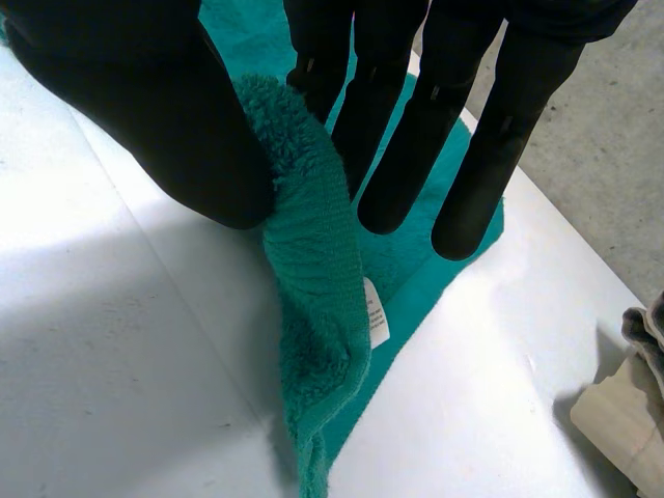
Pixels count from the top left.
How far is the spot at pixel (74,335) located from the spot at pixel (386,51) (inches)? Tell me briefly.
It comes to 4.9 inches.

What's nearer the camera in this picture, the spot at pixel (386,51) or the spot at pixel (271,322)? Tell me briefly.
That would be the spot at pixel (386,51).

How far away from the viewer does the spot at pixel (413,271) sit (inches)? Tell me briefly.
9.0 inches, roughly.

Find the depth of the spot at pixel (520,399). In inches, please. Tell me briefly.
Its depth is about 8.6 inches.

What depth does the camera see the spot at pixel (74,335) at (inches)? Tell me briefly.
It's 4.6 inches away.

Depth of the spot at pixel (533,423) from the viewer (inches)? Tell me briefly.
It's 8.5 inches away.

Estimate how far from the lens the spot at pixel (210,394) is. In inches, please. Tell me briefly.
Around 5.0 inches.

